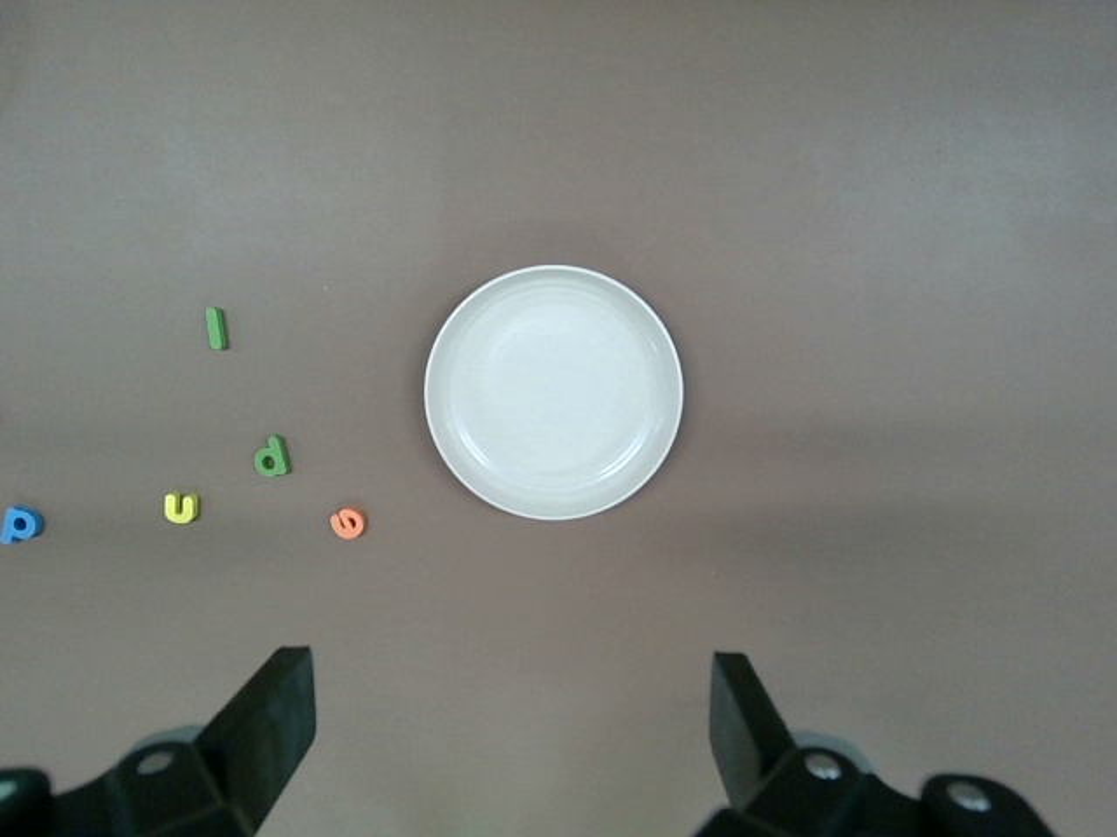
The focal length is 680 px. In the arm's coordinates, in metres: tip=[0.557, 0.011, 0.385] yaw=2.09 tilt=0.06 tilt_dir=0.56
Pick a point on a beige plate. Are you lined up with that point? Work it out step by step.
Beige plate: at (554, 394)
Where the gripper would land: (543, 412)
Gap right in the image ≈ 0.009 m
Gap up in the image ≈ 0.013 m
Image right, in the arm's axes = (cos(yaw), sin(yaw)) = (cos(2.09), sin(2.09)) = (-0.496, 0.868)
Image up, in the arm's axes = (-sin(yaw), cos(yaw)) = (-0.868, -0.496)
Move = gap right × image right + gap up × image up = 0.009 × (-0.496, 0.868) + 0.013 × (-0.868, -0.496) = (-0.016, 0.001) m
Target = tip + move = (0.557, 0.011) + (-0.016, 0.001) = (0.541, 0.012) m
Distance to move = √((-0.016)² + 0.001²) = 0.016 m
Lined up (within 0.02 m)? 0.016 < 0.02, so yes
